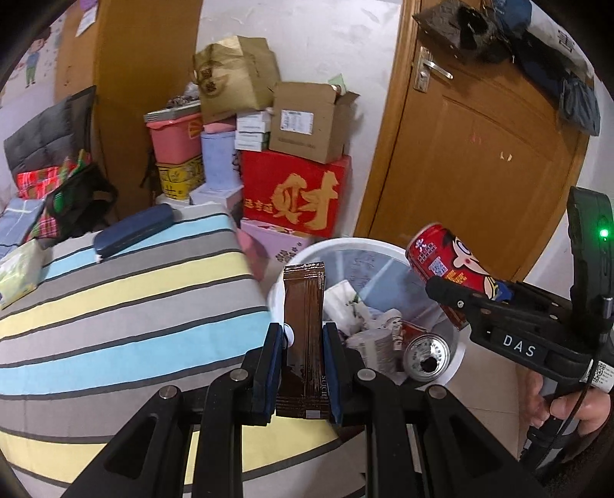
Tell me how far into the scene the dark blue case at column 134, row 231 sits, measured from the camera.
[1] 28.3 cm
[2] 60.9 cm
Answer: 1
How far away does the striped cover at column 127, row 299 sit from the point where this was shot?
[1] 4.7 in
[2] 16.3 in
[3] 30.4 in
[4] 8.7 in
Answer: 4
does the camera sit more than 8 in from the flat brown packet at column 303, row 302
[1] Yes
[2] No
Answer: 2
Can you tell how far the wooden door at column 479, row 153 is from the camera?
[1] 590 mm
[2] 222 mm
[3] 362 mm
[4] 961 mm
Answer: 1
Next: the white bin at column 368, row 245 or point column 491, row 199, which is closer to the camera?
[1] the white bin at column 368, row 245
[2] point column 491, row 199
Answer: 1
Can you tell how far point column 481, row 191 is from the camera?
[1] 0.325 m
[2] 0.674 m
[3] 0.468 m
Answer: 2
